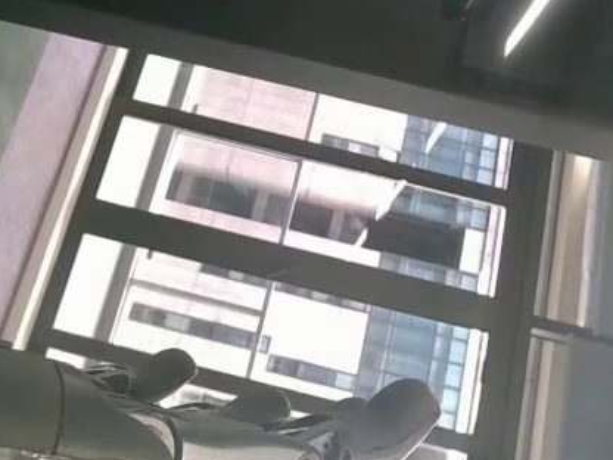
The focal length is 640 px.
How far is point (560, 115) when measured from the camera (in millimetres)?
385

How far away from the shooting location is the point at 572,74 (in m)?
0.389

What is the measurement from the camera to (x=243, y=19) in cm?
39.1

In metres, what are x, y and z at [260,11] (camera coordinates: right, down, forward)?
(-0.029, -0.135, 0.393)

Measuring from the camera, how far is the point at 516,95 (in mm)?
385

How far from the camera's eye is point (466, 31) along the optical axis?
393 millimetres

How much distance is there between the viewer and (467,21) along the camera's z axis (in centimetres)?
39.5

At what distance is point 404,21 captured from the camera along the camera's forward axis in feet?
1.293

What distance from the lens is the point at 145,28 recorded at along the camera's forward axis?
0.394m

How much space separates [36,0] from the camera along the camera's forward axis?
39.1 cm
